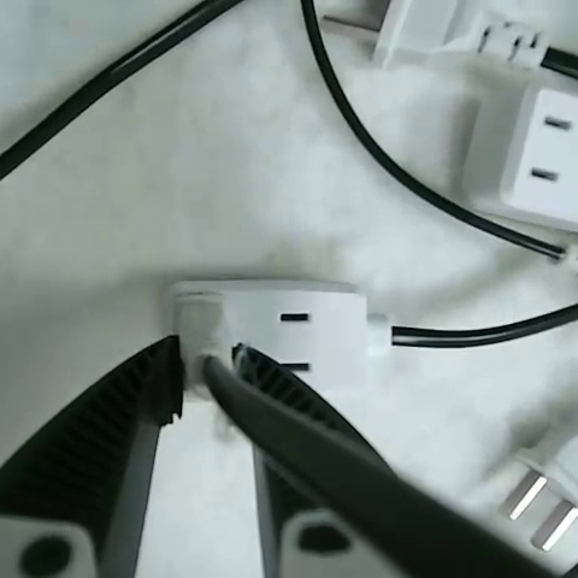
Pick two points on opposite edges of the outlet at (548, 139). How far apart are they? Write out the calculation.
Physical size: about 3.0 cm
Endpoints: (532, 222), (558, 91)
Size in the image = sqrt((558 - 532)^2 + (222 - 91)^2) = 134 px
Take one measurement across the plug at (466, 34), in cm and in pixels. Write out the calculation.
Physical size: about 4.6 cm
Endpoints: (347, 33), (545, 35)
Size in the image = sqrt((545 - 347)^2 + (35 - 33)^2) = 198 px
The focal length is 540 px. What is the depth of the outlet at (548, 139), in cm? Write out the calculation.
Distance from the camera = focal length * physical size / size in the image = 540 * 3.0 / 134 = 12.1 cm
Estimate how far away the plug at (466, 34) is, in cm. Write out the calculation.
Distance from the camera = focal length * physical size / size in the image = 540 * 4.6 / 198 = 12.5 cm
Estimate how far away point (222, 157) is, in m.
0.127
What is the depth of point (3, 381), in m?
0.134
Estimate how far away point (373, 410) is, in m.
0.139
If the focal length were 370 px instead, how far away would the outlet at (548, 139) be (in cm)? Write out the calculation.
Distance from the camera = focal length * physical size / size in the image = 370 * 3.0 / 134 = 8.3 cm
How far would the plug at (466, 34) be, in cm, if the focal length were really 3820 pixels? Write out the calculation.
Distance from the camera = focal length * physical size / size in the image = 3820 * 4.6 / 198 = 88.7 cm
